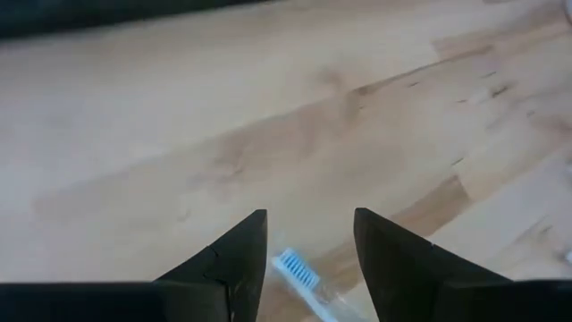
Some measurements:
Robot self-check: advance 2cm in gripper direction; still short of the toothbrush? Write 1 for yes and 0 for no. 1
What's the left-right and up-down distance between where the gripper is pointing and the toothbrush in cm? left by 0.1cm, down by 7.1cm
